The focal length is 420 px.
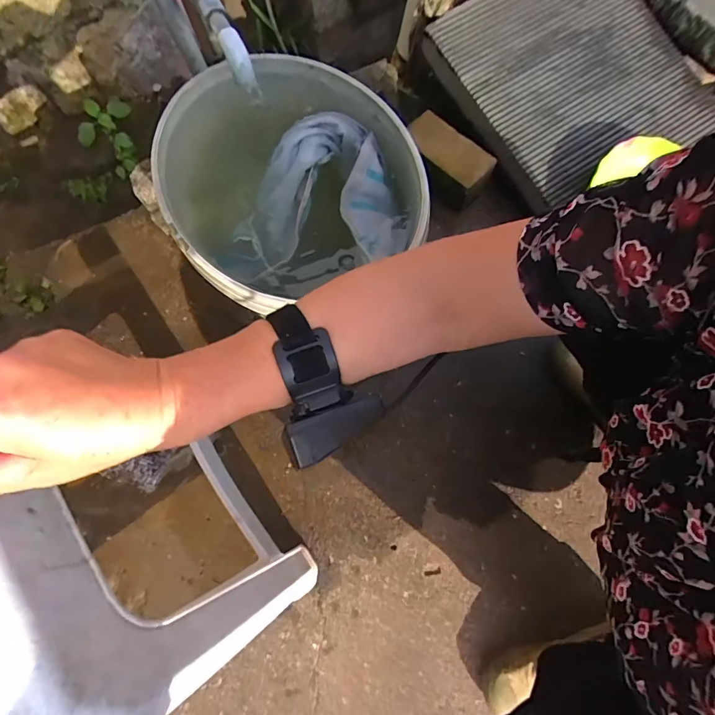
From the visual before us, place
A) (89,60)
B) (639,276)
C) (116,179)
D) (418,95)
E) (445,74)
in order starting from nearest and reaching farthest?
(639,276), (445,74), (418,95), (89,60), (116,179)

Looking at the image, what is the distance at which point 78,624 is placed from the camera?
241 mm

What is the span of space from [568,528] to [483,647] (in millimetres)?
209

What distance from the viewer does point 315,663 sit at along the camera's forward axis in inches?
23.51

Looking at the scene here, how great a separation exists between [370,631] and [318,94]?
756 mm

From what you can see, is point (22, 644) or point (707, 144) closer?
point (707, 144)

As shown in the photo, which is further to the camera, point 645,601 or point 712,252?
point 645,601

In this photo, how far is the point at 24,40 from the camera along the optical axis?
1.147 meters

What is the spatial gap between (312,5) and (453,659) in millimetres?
1572

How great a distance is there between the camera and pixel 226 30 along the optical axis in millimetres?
466

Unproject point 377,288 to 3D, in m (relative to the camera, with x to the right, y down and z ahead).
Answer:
(0.013, -0.046, 0.278)

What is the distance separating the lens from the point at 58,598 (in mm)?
241

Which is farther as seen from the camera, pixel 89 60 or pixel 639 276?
pixel 89 60

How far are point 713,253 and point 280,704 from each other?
2.338 ft

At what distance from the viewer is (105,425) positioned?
225 millimetres

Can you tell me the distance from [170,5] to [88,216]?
51.67 inches

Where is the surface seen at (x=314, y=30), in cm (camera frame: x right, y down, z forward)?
(-13.1, -100.7, 130.2)

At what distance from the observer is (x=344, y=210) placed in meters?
0.536

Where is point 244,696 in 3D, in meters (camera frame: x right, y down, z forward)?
(-0.157, 0.472, 0.589)

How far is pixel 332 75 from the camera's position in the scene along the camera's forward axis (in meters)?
0.550

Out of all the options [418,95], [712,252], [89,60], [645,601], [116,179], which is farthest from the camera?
[116,179]

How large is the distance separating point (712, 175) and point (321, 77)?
51.8 centimetres

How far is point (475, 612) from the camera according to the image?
23.94 inches
